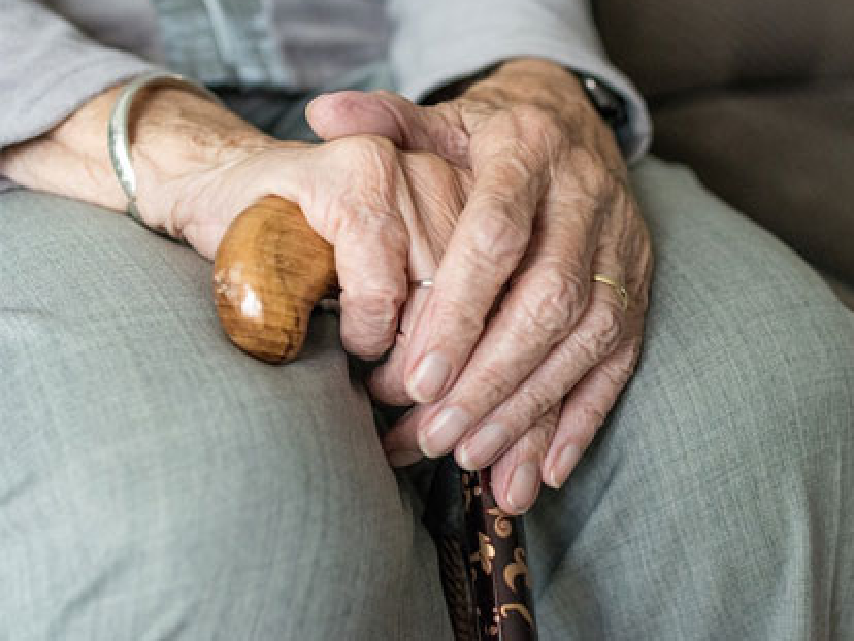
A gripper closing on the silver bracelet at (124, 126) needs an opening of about 53 millimetres.
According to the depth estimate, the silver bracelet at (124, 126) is 531 millimetres from the camera.
